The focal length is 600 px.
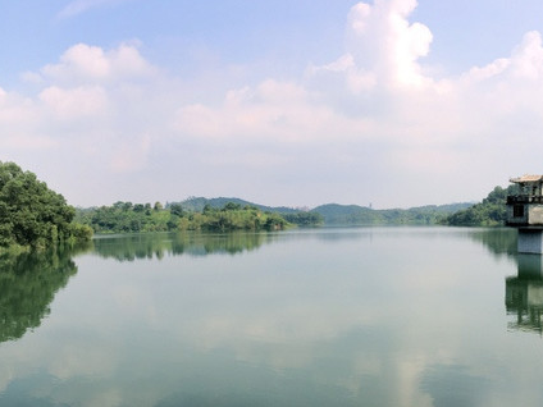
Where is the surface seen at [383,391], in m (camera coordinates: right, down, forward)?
(2.32, 3.89, 12.51)

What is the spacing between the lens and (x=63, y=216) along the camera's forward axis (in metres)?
69.2

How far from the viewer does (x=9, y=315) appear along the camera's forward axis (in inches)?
884

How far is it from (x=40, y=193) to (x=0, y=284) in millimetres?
36711

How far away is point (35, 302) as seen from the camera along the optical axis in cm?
2580

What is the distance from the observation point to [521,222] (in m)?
46.1

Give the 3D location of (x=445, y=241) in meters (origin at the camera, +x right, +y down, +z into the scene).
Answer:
(22.96, 5.02, 80.09)

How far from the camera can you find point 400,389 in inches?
496

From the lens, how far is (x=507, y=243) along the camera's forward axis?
2737 inches

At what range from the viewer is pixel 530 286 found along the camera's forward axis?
105ft

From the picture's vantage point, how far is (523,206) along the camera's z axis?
4608cm

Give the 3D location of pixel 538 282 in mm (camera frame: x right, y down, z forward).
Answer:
(14772, 4365, 33542)

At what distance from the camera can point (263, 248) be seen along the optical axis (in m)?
67.2
